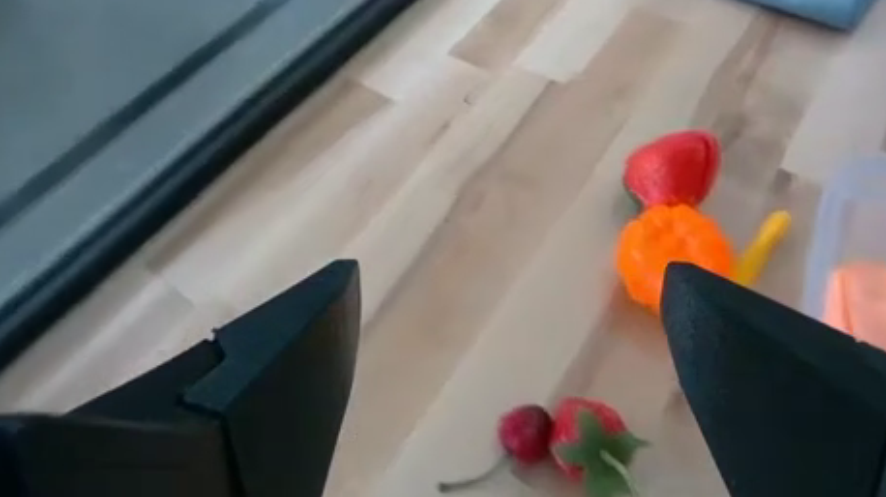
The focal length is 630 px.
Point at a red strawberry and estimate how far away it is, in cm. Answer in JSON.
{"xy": [672, 165], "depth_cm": 31.3}
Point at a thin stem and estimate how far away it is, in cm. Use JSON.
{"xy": [447, 488], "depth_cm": 26.2}
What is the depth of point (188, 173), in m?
0.359
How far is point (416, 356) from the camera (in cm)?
29.9
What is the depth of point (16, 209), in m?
1.459
